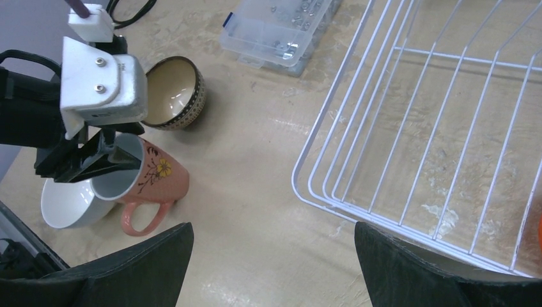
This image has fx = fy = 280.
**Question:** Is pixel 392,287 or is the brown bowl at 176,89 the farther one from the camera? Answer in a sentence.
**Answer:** Measured from the camera, the farther of pixel 392,287 and the brown bowl at 176,89 is the brown bowl at 176,89.

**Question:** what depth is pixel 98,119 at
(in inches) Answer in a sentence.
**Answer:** Pixel 98,119 is at a depth of 7.7 inches.

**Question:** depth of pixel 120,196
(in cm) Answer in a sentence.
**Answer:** The distance between the lens and pixel 120,196 is 30.1 centimetres.

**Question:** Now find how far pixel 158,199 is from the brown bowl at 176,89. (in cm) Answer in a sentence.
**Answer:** The distance separating the brown bowl at 176,89 and pixel 158,199 is roughly 18.4 centimetres.

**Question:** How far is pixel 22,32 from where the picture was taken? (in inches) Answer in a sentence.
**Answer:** Pixel 22,32 is at a depth of 21.6 inches.

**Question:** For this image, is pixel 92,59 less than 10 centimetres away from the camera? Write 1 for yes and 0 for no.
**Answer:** 0

